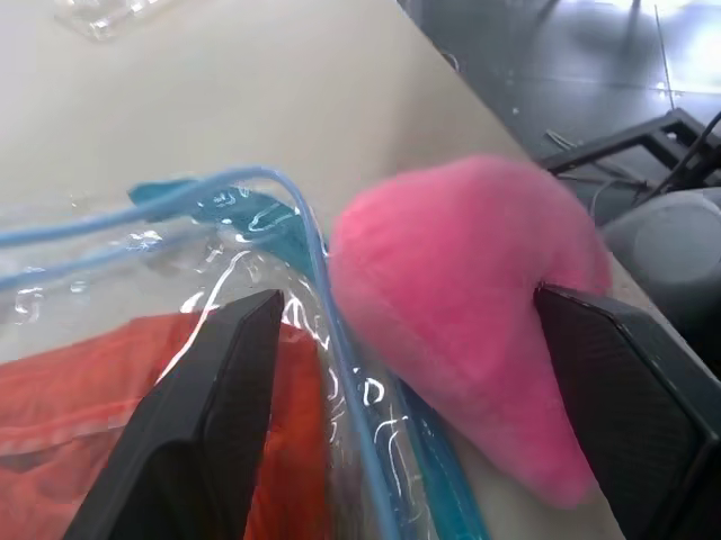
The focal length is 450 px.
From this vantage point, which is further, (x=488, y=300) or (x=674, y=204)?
(x=674, y=204)

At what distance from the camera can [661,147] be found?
889 millimetres

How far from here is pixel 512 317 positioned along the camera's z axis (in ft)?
0.295

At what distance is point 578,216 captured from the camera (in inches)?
4.40

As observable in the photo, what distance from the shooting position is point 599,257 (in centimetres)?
11.7

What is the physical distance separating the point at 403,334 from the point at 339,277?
0.019m

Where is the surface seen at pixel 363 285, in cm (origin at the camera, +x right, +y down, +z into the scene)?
(0.1, 0.3, 9.2)

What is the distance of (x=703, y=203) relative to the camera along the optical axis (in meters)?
0.311

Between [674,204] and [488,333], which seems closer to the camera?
[488,333]

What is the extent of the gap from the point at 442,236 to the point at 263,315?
40 mm

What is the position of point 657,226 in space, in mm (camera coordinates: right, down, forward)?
(226, -34, 334)

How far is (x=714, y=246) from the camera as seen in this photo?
0.299m

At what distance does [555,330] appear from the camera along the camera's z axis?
8.7cm

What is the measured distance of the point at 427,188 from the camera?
97mm

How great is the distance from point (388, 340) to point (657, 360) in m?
0.046

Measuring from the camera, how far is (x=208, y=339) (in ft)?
0.236

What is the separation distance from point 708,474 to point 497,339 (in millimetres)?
38

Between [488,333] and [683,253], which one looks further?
[683,253]

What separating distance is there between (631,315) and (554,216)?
3.7 cm

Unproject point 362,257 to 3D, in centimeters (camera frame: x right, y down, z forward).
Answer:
(0.0, -0.3, 9.3)
